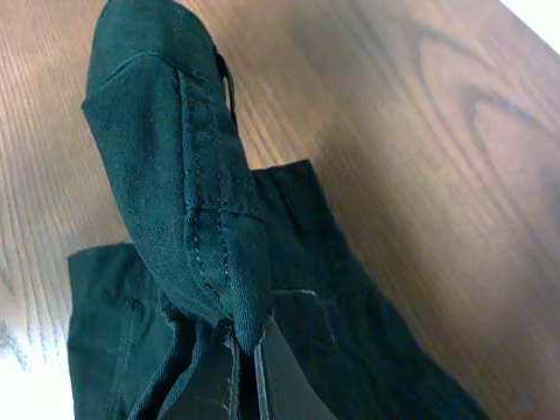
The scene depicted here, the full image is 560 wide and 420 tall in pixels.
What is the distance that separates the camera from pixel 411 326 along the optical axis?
0.29 metres

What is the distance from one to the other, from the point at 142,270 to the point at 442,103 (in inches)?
11.91

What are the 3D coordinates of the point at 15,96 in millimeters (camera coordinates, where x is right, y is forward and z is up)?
(-265, 353, 114)

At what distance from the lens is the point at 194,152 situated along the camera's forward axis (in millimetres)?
110

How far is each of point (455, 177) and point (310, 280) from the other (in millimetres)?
160

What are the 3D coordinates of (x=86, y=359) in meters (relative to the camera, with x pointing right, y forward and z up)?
(-0.141, 0.263, -0.110)

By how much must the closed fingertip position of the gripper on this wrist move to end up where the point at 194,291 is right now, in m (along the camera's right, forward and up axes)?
(-0.013, 0.004, 0.013)

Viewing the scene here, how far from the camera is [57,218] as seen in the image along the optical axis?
31.2cm

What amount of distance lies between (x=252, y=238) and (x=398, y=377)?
219 mm

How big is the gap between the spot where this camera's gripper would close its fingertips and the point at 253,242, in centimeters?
2.7

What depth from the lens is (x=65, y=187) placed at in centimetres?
32.2

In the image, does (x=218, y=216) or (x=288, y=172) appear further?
(x=288, y=172)

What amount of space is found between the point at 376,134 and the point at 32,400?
1.158ft

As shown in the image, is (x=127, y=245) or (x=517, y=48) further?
(x=517, y=48)

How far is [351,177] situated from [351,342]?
0.448ft

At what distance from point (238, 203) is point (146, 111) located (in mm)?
46

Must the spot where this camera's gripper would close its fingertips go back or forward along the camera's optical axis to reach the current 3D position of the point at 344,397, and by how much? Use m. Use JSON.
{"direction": "forward", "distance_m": 0.162}

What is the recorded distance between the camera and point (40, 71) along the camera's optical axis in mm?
363

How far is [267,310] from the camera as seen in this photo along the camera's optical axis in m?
0.09

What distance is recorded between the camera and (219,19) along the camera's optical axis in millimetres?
393

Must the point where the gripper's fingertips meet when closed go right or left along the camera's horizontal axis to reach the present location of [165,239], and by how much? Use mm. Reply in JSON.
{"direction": "left", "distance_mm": 23}

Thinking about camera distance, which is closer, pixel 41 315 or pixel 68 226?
pixel 41 315

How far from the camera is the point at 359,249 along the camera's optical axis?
313mm

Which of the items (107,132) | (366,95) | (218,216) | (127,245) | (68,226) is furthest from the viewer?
(366,95)

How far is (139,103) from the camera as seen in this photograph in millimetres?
122

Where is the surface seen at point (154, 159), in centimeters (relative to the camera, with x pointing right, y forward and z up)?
(-3.9, 11.3, 1.6)

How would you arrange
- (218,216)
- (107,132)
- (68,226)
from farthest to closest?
(68,226) → (107,132) → (218,216)
